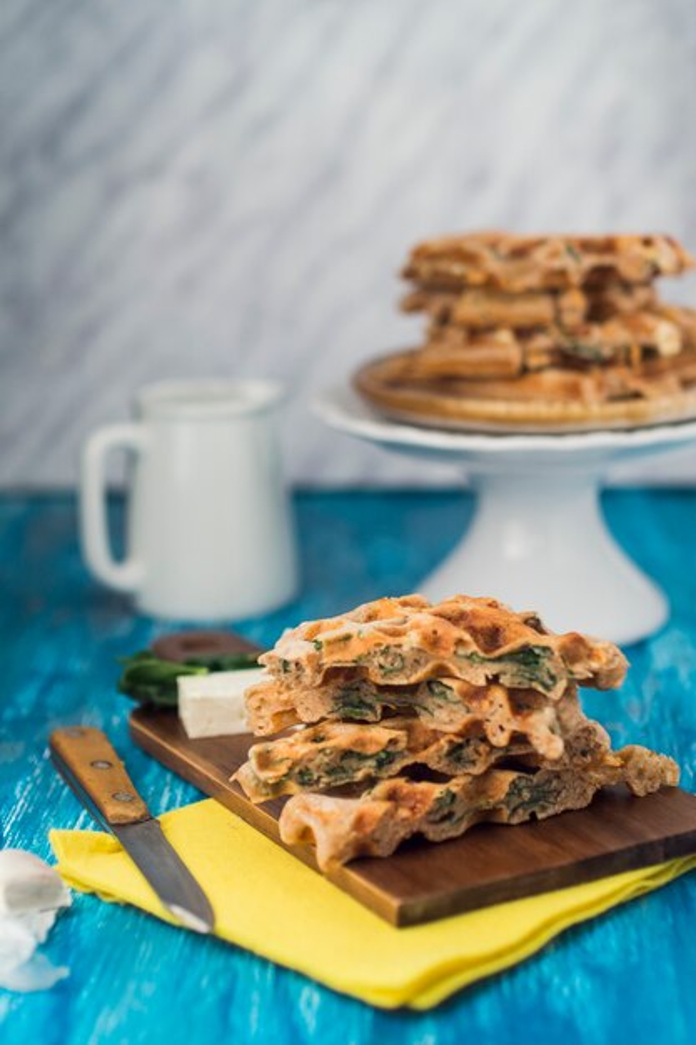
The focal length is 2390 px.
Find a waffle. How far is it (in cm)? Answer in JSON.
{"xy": [461, 803], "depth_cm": 79.1}
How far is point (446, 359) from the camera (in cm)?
103.2
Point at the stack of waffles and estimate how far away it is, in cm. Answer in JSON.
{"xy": [433, 726], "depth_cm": 79.7}
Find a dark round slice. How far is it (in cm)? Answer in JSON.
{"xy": [201, 645], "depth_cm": 98.3}
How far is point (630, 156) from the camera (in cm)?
131.2
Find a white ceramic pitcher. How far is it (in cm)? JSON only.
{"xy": [196, 501], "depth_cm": 110.2}
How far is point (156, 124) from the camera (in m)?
1.318
